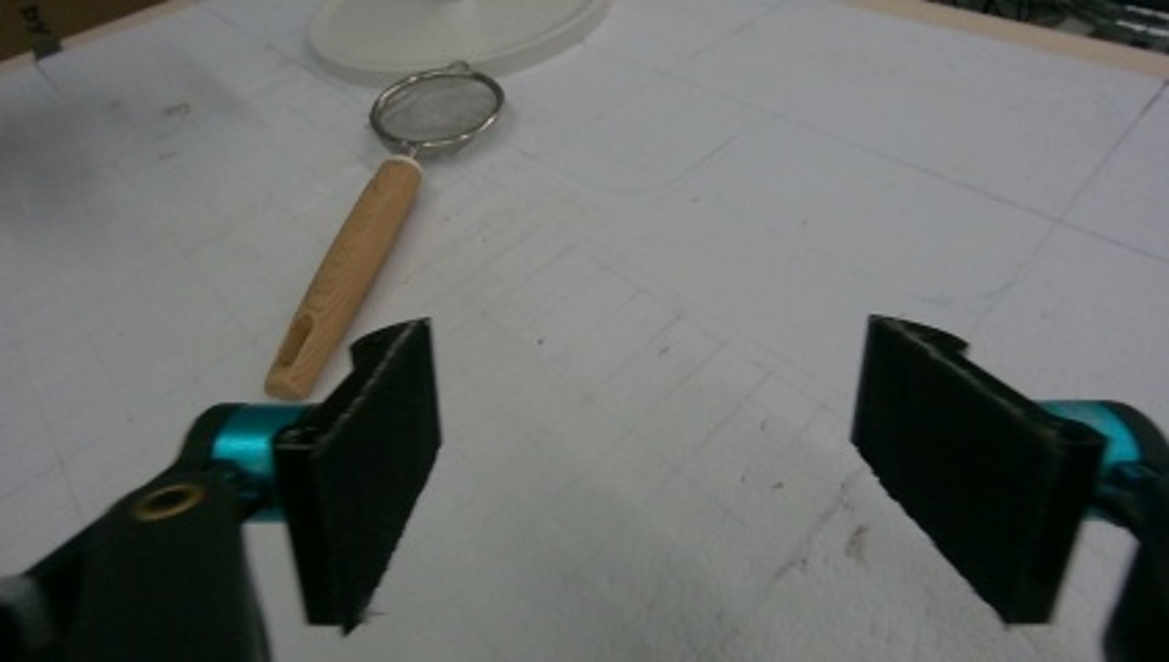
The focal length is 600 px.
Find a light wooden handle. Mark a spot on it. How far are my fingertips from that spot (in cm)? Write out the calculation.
Where the fingertips would meet: at (630, 365), depth ≈ 11.2 cm
Light wooden handle: at (362, 241), depth ≈ 24.1 cm
Ahead = object depth − fingertip depth = 24.1 − 11.2 = 12.9 cm
Right of the fingertips ≈ -9.8 cm
Down from the fingertips ≈ -4.2 cm
Total distance = √(ahead² + right² + down²) = √(12.9² + (-9.8)² + (-4.2)²) = 16.7 cm
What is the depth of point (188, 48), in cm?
43.8
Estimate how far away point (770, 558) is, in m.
0.160
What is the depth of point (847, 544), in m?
0.160
